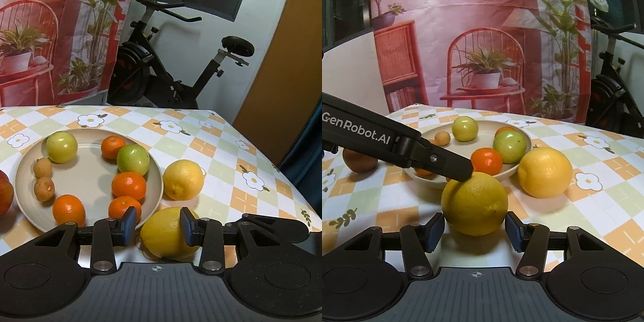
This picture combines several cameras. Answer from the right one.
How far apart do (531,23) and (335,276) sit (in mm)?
1130

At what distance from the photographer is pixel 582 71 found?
97.3cm

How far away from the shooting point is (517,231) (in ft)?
0.33

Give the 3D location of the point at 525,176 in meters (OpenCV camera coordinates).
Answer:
(0.043, 0.016, 0.185)

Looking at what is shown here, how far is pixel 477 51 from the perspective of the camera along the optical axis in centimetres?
81.4

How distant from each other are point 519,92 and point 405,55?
63.7cm

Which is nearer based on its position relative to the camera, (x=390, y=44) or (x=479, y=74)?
(x=390, y=44)

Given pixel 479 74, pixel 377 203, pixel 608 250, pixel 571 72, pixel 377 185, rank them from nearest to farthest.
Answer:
pixel 608 250 < pixel 377 203 < pixel 377 185 < pixel 479 74 < pixel 571 72

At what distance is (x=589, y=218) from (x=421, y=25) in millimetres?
960

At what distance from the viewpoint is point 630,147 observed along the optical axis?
298 millimetres

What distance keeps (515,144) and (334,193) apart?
0.981 ft

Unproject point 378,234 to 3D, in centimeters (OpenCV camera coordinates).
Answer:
(-5.0, 3.5, 7.4)

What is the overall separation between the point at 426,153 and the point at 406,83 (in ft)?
2.84

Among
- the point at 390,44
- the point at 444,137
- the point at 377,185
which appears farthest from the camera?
the point at 390,44

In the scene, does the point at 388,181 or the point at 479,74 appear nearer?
the point at 388,181

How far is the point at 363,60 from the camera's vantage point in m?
0.90

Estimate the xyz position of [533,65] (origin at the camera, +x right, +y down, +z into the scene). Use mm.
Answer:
(288, -536, 914)

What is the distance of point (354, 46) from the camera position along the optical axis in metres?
0.82

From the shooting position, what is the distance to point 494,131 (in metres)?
0.34

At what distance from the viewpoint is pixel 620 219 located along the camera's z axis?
0.514 feet

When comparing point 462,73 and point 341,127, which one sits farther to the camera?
point 462,73

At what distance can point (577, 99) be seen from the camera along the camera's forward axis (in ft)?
3.51

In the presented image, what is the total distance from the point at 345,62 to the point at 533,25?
47.12 inches
